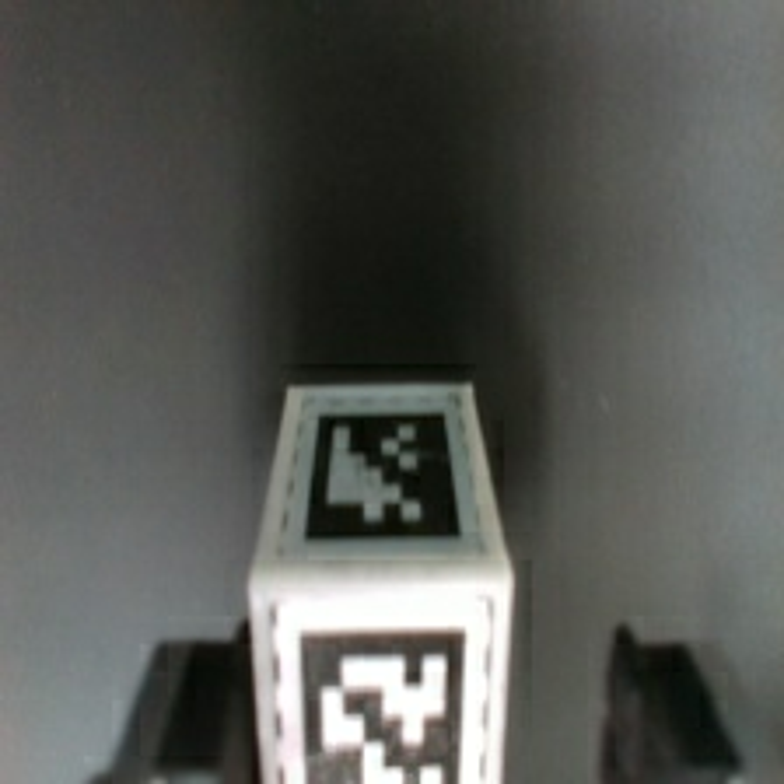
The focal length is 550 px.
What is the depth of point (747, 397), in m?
0.095
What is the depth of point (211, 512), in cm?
9.6
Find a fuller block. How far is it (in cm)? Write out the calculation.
Pixel: (383, 575)
Edge pixels: (250, 584), (512, 584)
Size in the image = 512 − 250 = 262 px
Physical size ≈ 3.1 cm
Distance from the camera = focal length × physical size ÷ size in the image = 550 × 3.1 ÷ 262 = 6.5 cm
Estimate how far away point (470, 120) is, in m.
0.082
